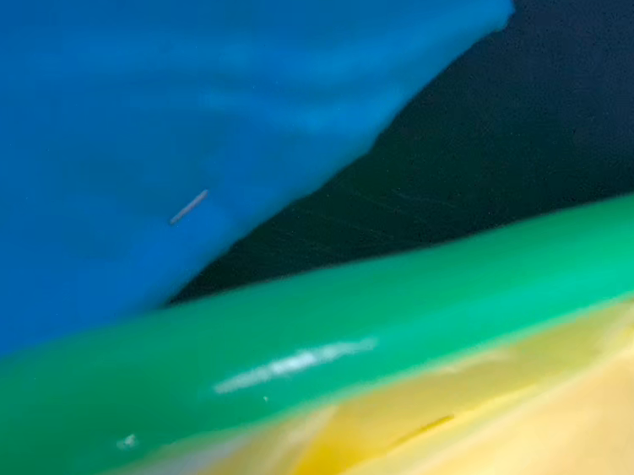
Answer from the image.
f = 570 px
[request] What's the range from the camera to point [577, 116] in centimetres? Just the number.
[reply] 20.2
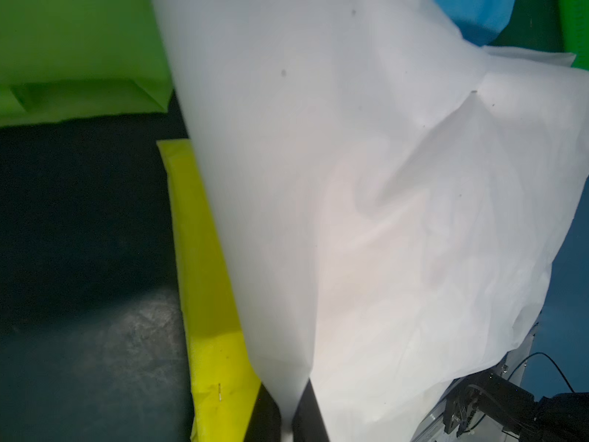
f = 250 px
[request] What's the range from the camera to point [20, 213] in centimetres? Just the number.
[reply] 8.6
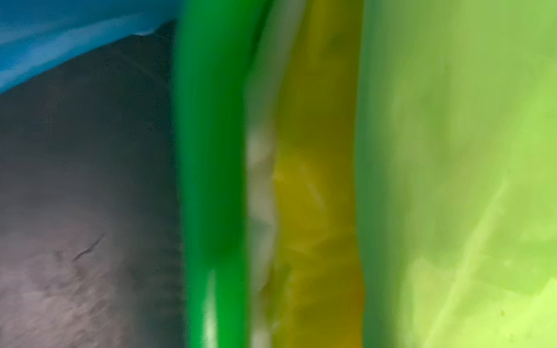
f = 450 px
[request] What's the range from the camera to point [34, 247] in centimetres? Just the number.
[reply] 20.3
